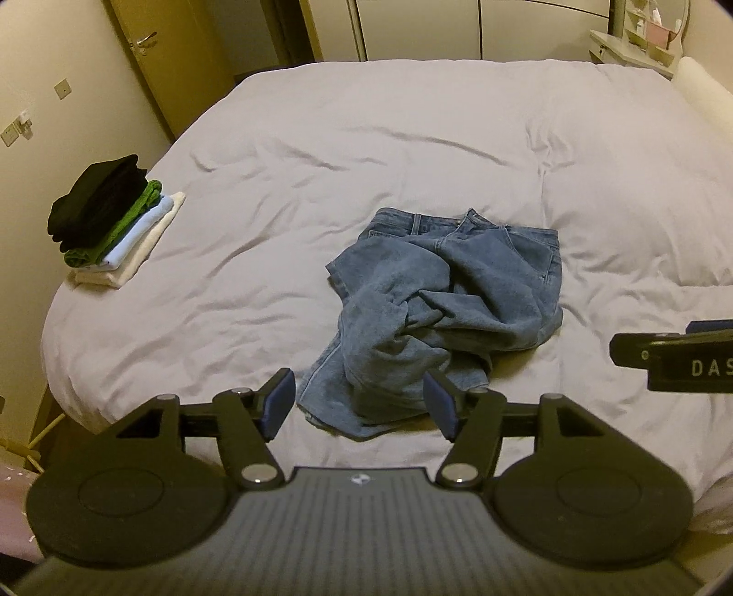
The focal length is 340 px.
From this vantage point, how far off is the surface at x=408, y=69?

About 97.6 cm.

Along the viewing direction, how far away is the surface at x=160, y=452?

About 6.0 cm.

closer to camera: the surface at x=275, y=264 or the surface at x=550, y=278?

The surface at x=550, y=278.

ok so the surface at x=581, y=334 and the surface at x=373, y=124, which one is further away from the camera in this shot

The surface at x=373, y=124.

